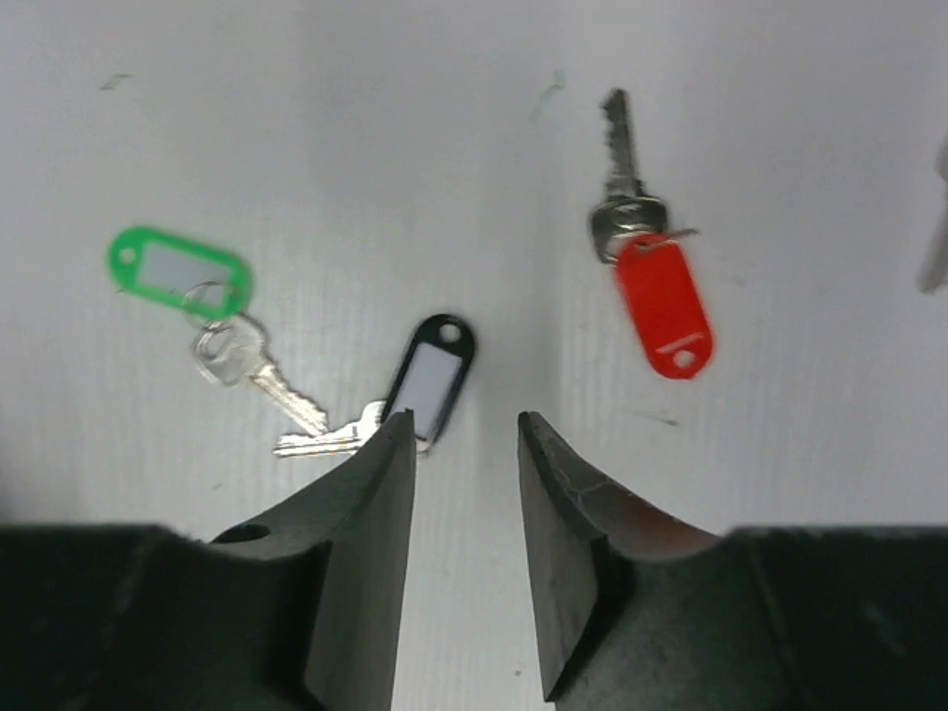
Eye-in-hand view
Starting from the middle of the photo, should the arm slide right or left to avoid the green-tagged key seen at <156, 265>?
right
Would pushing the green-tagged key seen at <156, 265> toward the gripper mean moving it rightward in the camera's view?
yes
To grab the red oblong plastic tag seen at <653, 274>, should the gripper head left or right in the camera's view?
right
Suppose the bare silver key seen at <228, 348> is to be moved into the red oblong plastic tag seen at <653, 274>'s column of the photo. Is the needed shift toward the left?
no
